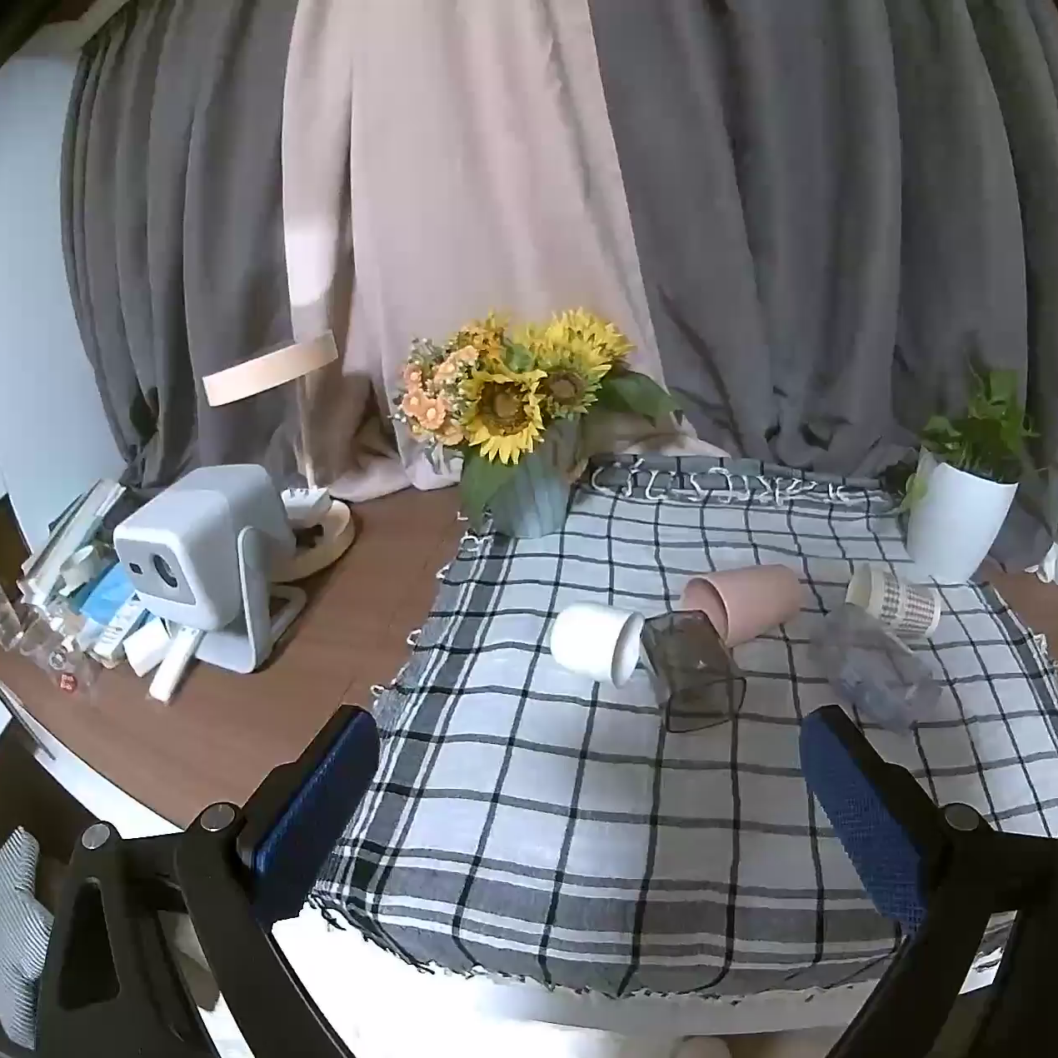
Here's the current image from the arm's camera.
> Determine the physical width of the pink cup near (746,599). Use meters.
around 0.067 m
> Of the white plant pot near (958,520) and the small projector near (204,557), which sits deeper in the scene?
the white plant pot
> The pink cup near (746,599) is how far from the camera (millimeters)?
around 442 mm
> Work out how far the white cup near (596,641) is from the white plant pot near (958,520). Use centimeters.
around 45.7 cm
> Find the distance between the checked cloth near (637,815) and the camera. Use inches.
around 13.3 in
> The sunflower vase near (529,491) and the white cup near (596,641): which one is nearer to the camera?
the white cup
